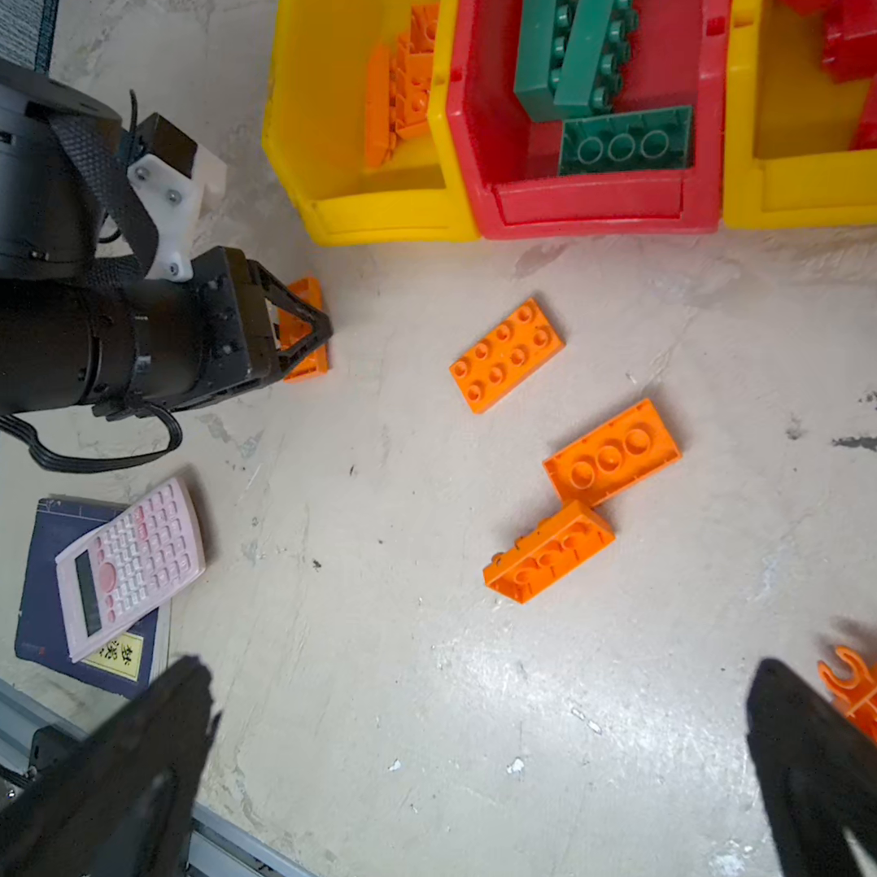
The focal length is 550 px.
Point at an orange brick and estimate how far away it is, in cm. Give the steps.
Location: (523, 343)
Edges: (461, 392), (549, 321)
Apparent span = √((549 − 461)² + (392 − 321)²) = 113 px
True span ≈ 6.3 cm
Distance = focal length × true span ÷ apparent span = 550 × 6.3 ÷ 113 = 30.7 cm
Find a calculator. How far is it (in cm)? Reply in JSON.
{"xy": [138, 556], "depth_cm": 41.5}
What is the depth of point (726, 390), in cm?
26.8
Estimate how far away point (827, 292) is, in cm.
25.2
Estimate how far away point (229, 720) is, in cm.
39.3
